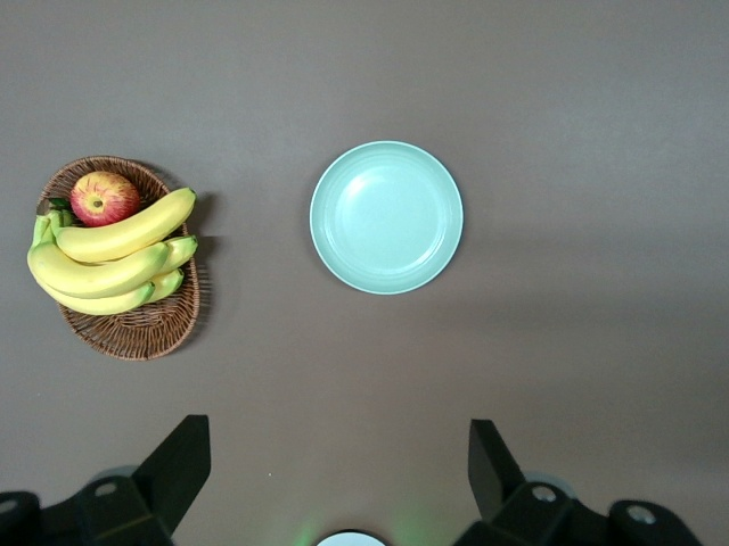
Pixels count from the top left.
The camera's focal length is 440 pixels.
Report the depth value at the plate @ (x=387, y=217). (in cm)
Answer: about 59.4 cm
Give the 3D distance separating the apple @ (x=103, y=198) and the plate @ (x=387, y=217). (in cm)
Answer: about 35.6 cm
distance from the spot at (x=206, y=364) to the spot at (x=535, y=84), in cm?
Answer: about 59.5 cm
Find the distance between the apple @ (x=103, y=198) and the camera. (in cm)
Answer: about 53.6 cm
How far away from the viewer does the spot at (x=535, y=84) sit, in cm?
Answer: about 55.8 cm
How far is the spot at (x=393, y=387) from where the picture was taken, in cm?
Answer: about 64.9 cm
